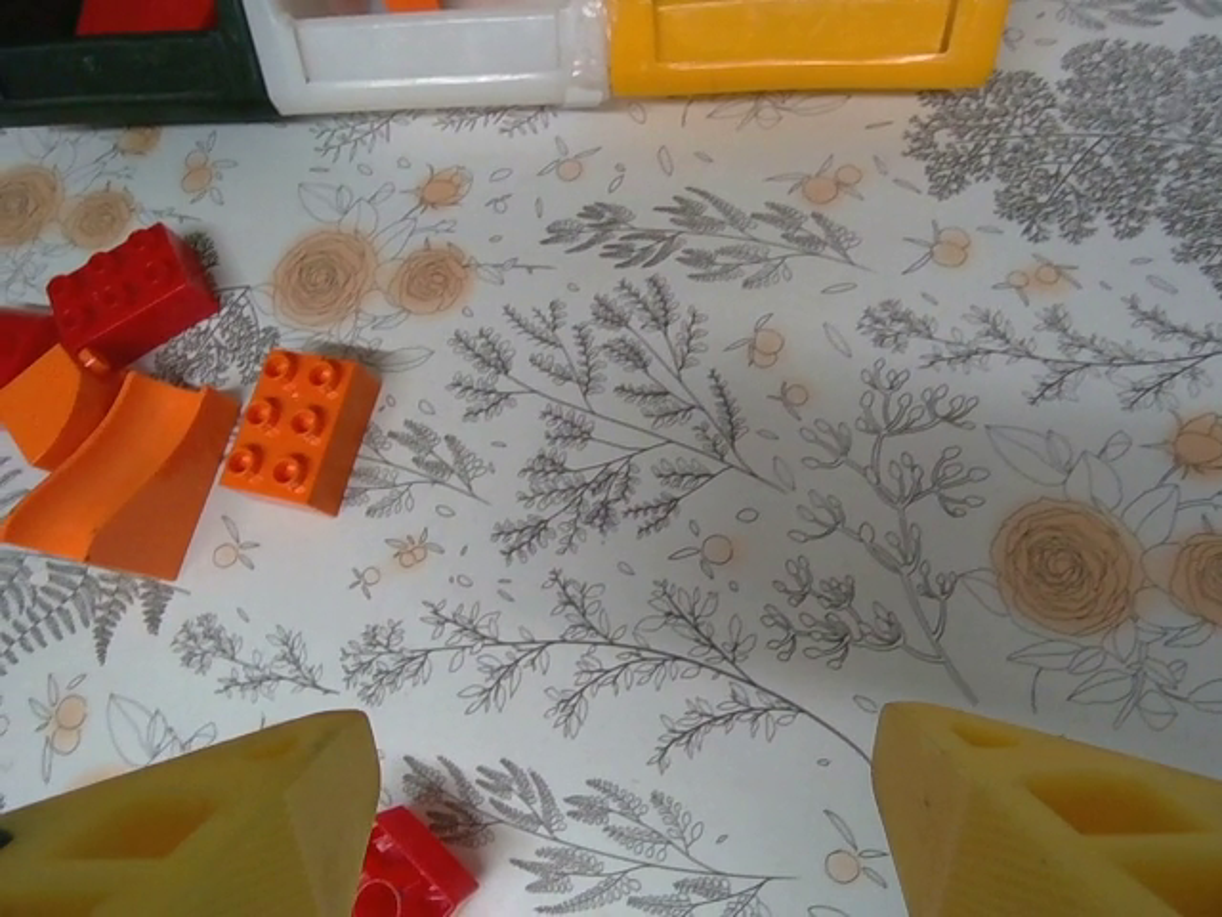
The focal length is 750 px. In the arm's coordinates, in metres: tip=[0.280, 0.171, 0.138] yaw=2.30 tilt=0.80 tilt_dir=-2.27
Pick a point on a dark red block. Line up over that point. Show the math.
Dark red block: pixel (27, 333)
Going straight down, the gripper lands at: (687, 733)
Offset right in the picture ≈ -0.224 m
Offset up in the picture ≈ 0.134 m
Picture right, in the arm's axes = (cos(yaw), sin(yaw)) = (cos(2.30), sin(2.30)) = (-0.666, 0.746)
Picture up, in the arm's axes = (-sin(yaw), cos(yaw)) = (-0.746, -0.666)
Move = offset right × picture right + offset up × picture up = -0.224 × (-0.666, 0.746) + 0.134 × (-0.746, -0.666) = (0.049, -0.256) m
Target = tip + move = (0.280, 0.171) + (0.049, -0.256) = (0.329, -0.085) m
Distance to move = √(0.049² + (-0.256)²) = 0.261 m
Lined up before the move (within 0.02 m)? 0.261 ≥ 0.02, so no
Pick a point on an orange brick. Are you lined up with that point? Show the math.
Orange brick: pixel (312, 405)
Going straight down, the gripper lands at: (687, 733)
Offset right in the picture ≈ -0.112 m
Offset up in the picture ≈ 0.099 m
Picture right, in the arm's axes = (cos(yaw), sin(yaw)) = (cos(2.30), sin(2.30)) = (-0.666, 0.746)
Picture up, in the arm's axes = (-sin(yaw), cos(yaw)) = (-0.746, -0.666)
Move = offset right × picture right + offset up × picture up = -0.112 × (-0.666, 0.746) + 0.099 × (-0.746, -0.666) = (0.001, -0.149) m
Target = tip + move = (0.280, 0.171) + (0.001, -0.149) = (0.281, 0.022) m
Distance to move = √(0.001² + (-0.149)²) = 0.149 m
Lined up (within 0.02 m)? 0.149 ≥ 0.02, so no
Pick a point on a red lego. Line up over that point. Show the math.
Red lego: pixel (138, 295)
Going straight down, the gripper lands at: (687, 733)
Offset right in the picture ≈ -0.181 m
Offset up in the picture ≈ 0.144 m
Picture right, in the arm's axes = (cos(yaw), sin(yaw)) = (cos(2.30), sin(2.30)) = (-0.666, 0.746)
Picture up, in the arm's axes = (-sin(yaw), cos(yaw)) = (-0.746, -0.666)
Move = offset right × picture right + offset up × picture up = -0.181 × (-0.666, 0.746) + 0.144 × (-0.746, -0.666) = (0.013, -0.231) m
Target = tip + move = (0.280, 0.171) + (0.013, -0.231) = (0.293, -0.060) m
Distance to move = √(0.013² + (-0.231)²) = 0.231 m
Lined up before the move (within 0.02 m)? 0.231 ≥ 0.02, so no
